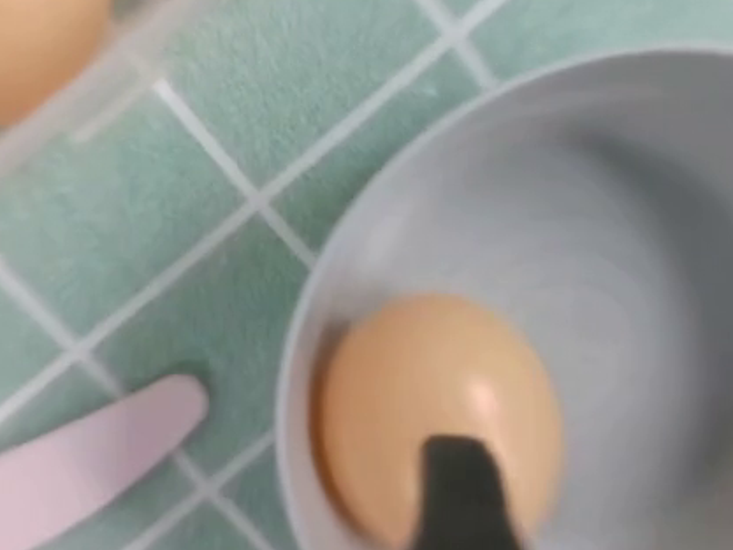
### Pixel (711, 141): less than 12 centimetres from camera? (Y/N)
N

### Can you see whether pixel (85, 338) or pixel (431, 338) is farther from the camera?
pixel (85, 338)

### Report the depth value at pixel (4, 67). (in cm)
~16.9 centimetres

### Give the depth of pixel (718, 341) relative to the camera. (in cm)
~22.6 centimetres

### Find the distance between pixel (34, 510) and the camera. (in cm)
~22.4 centimetres

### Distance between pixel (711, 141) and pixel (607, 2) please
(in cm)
~3.6 centimetres

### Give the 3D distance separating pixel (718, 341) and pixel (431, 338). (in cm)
~7.3 centimetres

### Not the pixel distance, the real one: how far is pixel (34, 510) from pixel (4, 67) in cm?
~10.1 centimetres

